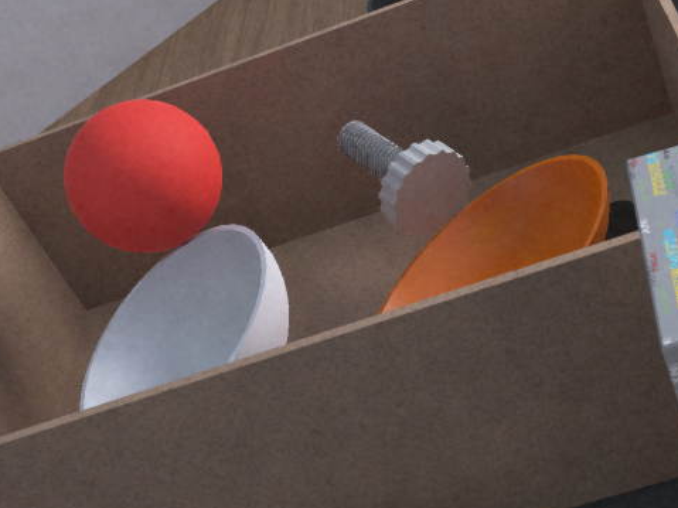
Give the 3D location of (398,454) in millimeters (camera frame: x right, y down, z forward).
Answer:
(23, 78, 463)

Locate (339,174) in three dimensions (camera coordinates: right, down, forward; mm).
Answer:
(0, -45, 690)

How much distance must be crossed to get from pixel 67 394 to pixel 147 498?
22.3cm

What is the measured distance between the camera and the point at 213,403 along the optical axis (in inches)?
17.63

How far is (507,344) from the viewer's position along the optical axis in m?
0.430

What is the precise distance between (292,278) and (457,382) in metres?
0.257

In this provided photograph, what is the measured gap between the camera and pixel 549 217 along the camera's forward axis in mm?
573

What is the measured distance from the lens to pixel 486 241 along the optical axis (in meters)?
0.598

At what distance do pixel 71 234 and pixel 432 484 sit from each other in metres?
0.327

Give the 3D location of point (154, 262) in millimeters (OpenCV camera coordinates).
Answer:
(-110, 5, 727)

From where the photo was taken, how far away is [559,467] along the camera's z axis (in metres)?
0.467

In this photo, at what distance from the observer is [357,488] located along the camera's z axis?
1.555 feet

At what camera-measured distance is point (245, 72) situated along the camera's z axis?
0.652m

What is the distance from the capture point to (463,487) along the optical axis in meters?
0.474

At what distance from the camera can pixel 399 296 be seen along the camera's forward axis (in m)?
0.596
